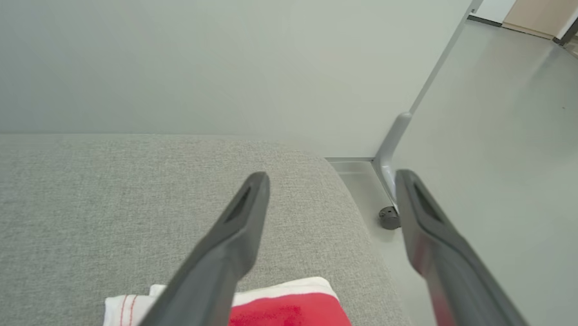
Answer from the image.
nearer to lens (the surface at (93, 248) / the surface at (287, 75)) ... The surface at (93, 248).
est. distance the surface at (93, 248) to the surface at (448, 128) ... 146.9 cm.
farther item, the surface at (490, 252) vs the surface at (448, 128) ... The surface at (448, 128).
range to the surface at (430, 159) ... 120.6 cm.
